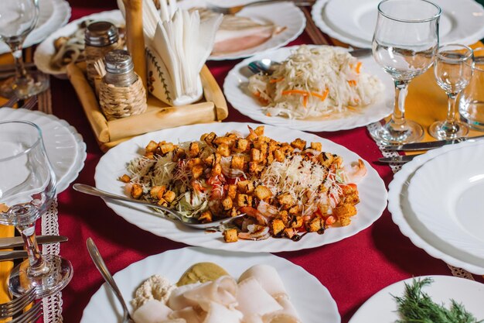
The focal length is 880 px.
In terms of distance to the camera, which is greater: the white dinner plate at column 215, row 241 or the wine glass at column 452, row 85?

The wine glass

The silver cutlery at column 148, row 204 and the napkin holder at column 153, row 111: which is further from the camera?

The napkin holder

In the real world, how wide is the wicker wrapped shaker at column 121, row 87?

5.5 cm

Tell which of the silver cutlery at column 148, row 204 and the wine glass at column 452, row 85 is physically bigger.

The silver cutlery

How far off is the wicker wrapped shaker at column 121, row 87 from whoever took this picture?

111.2 cm

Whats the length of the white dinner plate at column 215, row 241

32.2 cm

